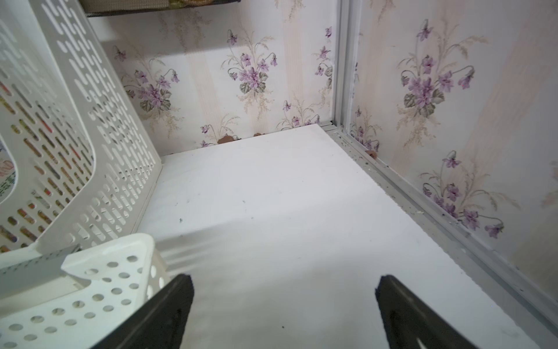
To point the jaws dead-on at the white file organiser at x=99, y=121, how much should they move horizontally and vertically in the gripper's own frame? Slide 9.3 inches to the left and 1.3 inches up.
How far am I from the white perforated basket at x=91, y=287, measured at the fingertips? It measures 7.2 inches.
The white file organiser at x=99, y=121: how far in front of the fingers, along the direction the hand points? That'd be 7.4 inches.
